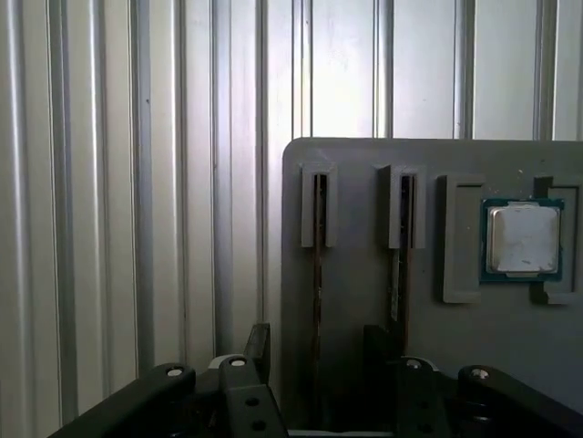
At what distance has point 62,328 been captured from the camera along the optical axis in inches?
7.09

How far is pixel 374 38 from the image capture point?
0.172 metres

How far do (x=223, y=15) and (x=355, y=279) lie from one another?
0.463 ft

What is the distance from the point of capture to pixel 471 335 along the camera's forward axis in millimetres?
170

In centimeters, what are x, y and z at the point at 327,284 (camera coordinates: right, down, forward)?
(1.6, 2.8, 16.8)

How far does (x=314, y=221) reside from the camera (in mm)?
149

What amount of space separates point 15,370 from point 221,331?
0.108 m

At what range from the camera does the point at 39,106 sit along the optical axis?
17.5 centimetres

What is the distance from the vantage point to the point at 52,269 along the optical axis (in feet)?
0.586

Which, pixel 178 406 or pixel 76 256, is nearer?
pixel 178 406

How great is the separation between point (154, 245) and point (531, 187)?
0.592ft

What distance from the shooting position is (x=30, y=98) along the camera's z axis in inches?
6.88

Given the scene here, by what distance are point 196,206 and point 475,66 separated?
151 mm

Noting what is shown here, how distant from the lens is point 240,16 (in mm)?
172

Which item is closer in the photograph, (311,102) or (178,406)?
(178,406)

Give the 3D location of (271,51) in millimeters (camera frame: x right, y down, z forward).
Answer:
(-10, -83, 172)

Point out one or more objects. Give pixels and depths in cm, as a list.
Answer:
- ram (318, 265): 15.7 cm
- gray tray (360, 164): 16.5 cm
- tabletop (128, 182): 17.6 cm
